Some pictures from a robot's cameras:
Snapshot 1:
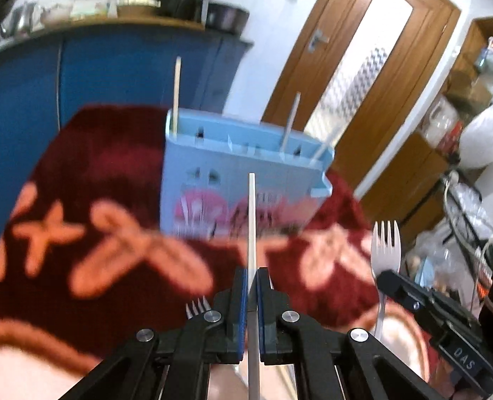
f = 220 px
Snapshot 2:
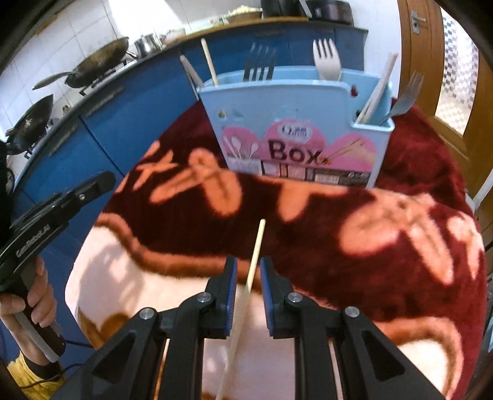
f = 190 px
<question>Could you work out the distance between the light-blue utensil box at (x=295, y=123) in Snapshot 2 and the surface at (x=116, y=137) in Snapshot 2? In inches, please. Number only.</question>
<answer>24.2</answer>
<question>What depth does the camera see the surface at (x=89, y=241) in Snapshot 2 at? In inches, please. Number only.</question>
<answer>9.1</answer>
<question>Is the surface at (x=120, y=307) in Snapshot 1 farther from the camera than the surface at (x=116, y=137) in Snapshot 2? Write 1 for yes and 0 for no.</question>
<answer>0</answer>
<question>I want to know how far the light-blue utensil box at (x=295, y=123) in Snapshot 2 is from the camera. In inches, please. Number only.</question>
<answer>5.8</answer>
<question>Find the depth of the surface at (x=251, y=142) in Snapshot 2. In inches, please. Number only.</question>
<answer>7.3</answer>
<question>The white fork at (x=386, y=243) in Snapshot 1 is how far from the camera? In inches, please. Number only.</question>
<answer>5.5</answer>
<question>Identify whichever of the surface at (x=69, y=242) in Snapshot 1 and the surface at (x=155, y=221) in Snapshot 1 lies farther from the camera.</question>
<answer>surface at (x=155, y=221) in Snapshot 1</answer>
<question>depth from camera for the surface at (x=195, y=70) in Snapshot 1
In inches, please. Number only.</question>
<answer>35.5</answer>
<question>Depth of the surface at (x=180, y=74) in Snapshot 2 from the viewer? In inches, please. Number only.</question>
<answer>18.6</answer>
